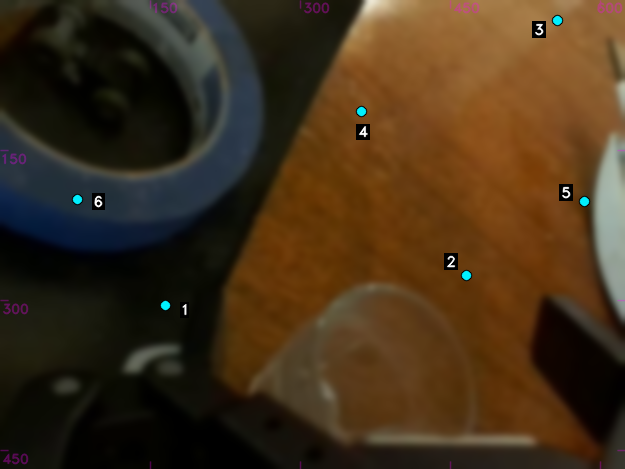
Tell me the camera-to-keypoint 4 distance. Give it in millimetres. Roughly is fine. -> The camera sees keypoint 4 at a depth of 291 mm.
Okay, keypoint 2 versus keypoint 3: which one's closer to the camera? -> Weighing keypoint 2 against keypoint 3 for camera distance, the nearer is keypoint 2.
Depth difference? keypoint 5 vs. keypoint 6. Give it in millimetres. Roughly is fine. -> In this image, keypoint 5 is behind keypoint 6 by roughly 216 mm.
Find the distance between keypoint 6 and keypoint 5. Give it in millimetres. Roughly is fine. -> The estimated distance from keypoint 5 to keypoint 6 is 314 mm.
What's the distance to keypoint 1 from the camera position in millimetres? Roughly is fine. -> The camera sees keypoint 1 at a depth of 179 mm.
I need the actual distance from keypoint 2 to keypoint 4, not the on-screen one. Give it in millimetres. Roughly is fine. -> The Euclidean distance from keypoint 2 to keypoint 4 measures 96 mm.
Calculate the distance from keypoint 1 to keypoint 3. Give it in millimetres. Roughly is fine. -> The segment joining keypoint 1 and keypoint 3 has a length of 398 mm.
